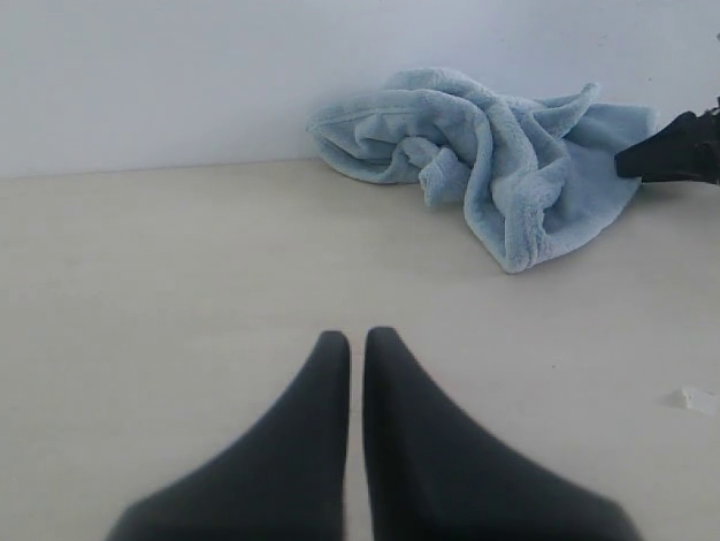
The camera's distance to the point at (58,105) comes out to 24.3 in.
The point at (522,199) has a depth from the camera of 17.1 in.
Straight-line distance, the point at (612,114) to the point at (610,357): 9.4 in.
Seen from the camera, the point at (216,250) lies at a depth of 20.3 in.
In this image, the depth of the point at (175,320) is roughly 17.2 in.
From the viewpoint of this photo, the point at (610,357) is 14.8 in away.
